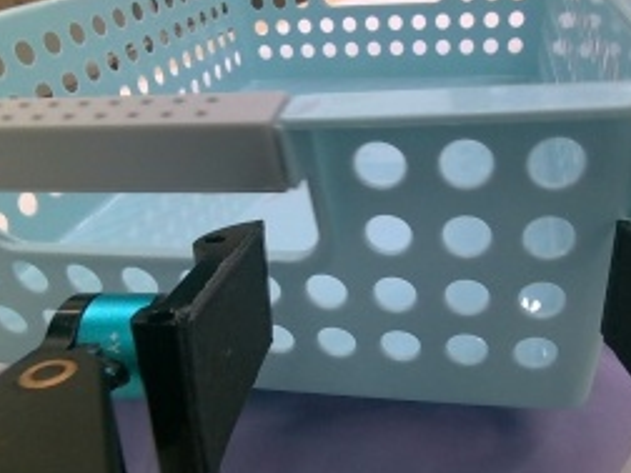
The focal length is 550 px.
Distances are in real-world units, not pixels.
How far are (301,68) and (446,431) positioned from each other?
11.80 inches

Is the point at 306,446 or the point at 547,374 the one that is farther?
the point at 306,446

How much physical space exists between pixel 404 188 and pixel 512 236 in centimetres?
2.5

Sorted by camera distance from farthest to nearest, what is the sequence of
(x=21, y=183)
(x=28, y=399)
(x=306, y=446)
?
(x=306, y=446) > (x=21, y=183) > (x=28, y=399)

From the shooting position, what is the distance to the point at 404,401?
17.9cm

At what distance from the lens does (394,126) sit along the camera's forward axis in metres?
0.09

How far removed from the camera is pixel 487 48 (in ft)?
1.17

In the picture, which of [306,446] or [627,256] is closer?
[627,256]

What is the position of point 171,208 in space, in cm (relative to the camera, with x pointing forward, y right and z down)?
(28.1, -7.0, -1.3)

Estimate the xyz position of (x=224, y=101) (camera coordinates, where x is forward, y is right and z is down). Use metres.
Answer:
(0.107, -0.017, -0.026)

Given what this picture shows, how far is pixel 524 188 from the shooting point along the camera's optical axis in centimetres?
9.7

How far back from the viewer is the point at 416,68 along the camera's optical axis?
37.6 centimetres

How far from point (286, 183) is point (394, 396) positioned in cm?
8.5

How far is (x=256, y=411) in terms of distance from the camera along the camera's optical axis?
18.9 cm

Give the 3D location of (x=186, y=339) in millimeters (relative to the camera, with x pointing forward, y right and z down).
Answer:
(75, -17, 14)

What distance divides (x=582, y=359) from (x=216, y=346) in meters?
0.10

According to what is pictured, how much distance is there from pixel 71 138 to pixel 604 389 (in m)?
0.17

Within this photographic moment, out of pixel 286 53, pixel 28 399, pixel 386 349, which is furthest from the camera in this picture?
pixel 286 53

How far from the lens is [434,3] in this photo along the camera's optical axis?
1.157ft

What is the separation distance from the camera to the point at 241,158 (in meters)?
0.10

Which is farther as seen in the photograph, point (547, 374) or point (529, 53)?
point (529, 53)

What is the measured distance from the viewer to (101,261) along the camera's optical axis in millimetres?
162

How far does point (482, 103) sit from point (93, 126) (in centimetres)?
7.0
